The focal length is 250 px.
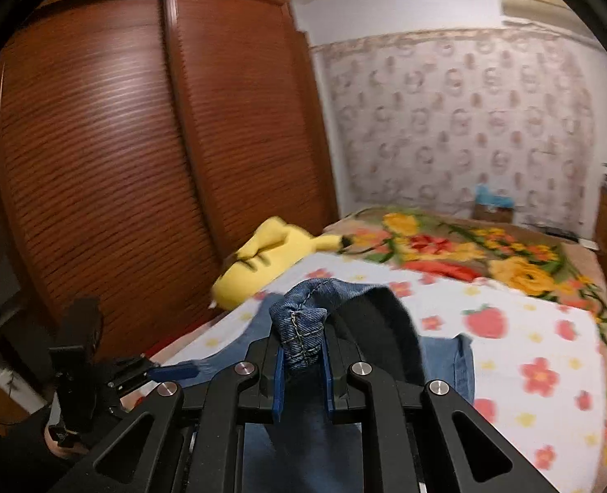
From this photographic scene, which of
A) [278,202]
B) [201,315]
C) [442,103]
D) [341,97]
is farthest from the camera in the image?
[341,97]

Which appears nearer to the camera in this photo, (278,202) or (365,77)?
(278,202)

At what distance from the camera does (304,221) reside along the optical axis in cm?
133.0

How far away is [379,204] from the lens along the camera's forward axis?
2223mm

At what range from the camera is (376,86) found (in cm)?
179.3

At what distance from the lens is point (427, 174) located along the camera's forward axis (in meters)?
1.86

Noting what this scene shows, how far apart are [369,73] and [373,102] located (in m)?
0.26

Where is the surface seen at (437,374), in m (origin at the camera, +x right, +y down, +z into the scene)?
(0.184, 0.173, 0.289)

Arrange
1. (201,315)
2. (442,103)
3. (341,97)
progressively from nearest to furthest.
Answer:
(201,315) < (442,103) < (341,97)

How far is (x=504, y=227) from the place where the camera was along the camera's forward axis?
112.0 cm

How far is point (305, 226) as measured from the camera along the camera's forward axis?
1.33 metres

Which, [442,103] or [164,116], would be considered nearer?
[164,116]

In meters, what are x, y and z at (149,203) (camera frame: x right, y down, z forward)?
(-0.473, -0.137, 0.691)

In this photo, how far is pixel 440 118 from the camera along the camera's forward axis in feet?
5.29

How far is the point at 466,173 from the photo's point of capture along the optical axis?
1665mm

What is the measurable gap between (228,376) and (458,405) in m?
0.08

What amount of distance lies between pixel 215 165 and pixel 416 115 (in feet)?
5.43

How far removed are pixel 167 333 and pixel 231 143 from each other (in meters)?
0.72

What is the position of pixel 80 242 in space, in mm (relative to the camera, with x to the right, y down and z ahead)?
(-607, -19, 514)

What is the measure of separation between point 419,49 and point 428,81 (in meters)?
0.29

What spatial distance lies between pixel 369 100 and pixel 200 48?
1.60 metres

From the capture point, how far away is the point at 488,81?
1250 millimetres

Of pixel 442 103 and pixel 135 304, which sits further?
pixel 442 103
